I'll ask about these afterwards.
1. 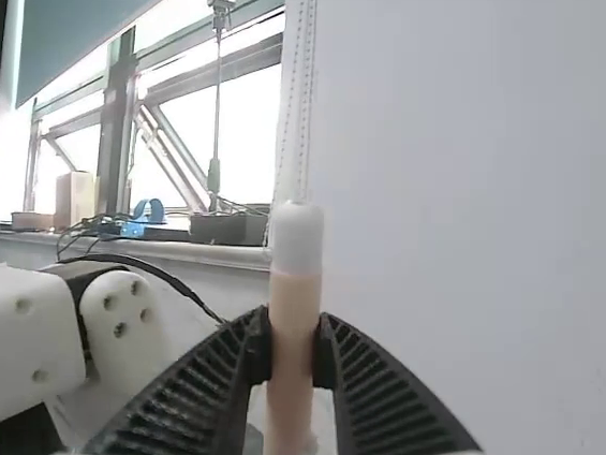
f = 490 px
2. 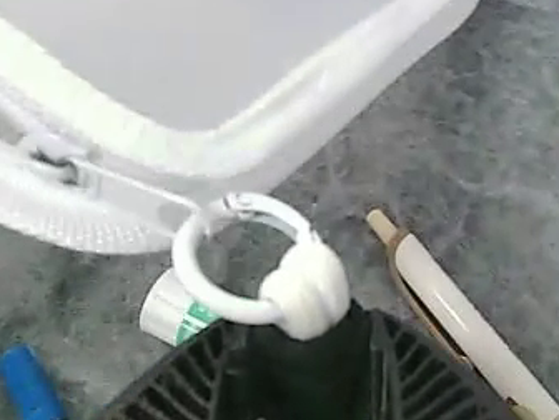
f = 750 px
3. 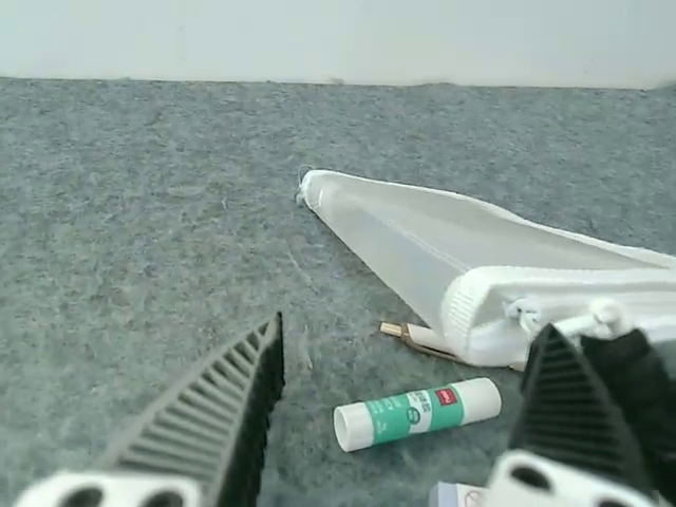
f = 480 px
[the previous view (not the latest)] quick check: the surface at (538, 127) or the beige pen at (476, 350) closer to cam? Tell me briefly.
Going with the beige pen at (476, 350).
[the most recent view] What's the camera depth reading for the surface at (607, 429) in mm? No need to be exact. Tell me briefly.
79 mm or so.
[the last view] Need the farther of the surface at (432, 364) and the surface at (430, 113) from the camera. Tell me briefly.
The surface at (430, 113), I'd say.
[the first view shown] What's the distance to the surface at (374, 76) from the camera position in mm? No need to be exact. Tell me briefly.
It's roughly 586 mm from the lens.
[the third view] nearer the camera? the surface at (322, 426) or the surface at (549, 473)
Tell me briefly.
The surface at (549, 473) is closer to the camera.
